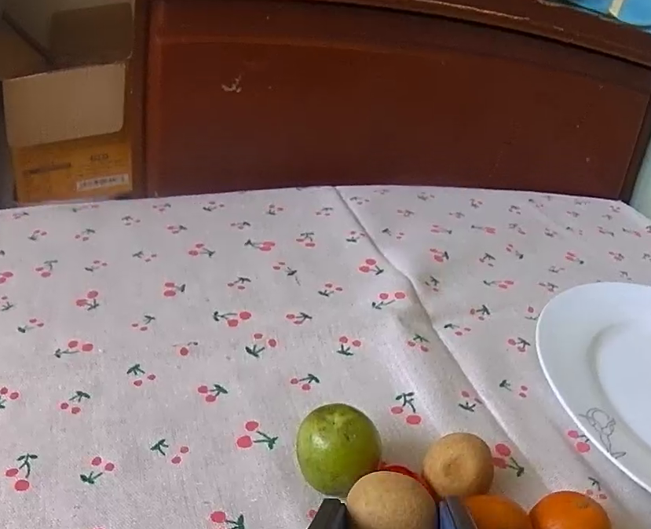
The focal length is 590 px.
<question>What's the depth to the surface at <459, 384>? Answer in a sentence.</question>
<answer>The surface at <459, 384> appears at a camera distance of 25 cm.</answer>
<question>I'm trying to figure out if the surface at <544, 330> or the surface at <500, 235> is closer to the camera. Which? Answer in a sentence.</question>
<answer>Of the surface at <544, 330> and the surface at <500, 235>, nearest the camera position is the surface at <544, 330>.</answer>
<question>Estimate the camera's range to the surface at <215, 487>. Answer in a sentence.</question>
<answer>The range from the camera to the surface at <215, 487> is 19 cm.</answer>
<question>Give me the range from the camera to the surface at <218, 164>. Answer in a sentence.</question>
<answer>In camera coordinates, the surface at <218, 164> has a depth of 43 cm.</answer>
<question>Give me the depth of the surface at <382, 326>. Answer in a sentence.</question>
<answer>Seen from the camera, the surface at <382, 326> lies at a depth of 28 cm.</answer>
